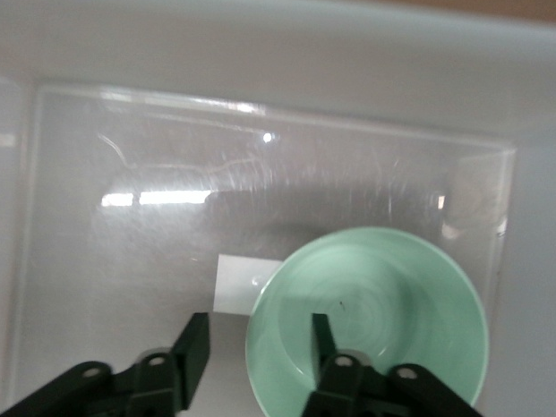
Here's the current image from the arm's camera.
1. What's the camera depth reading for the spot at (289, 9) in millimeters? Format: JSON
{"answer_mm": 118}
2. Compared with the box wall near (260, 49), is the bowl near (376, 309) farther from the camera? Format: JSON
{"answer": true}
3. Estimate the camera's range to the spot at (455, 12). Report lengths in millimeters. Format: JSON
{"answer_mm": 216}
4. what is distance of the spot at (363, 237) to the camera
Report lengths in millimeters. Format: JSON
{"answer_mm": 200}
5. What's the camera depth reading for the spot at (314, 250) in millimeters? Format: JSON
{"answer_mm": 213}
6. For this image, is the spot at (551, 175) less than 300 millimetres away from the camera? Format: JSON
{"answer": true}
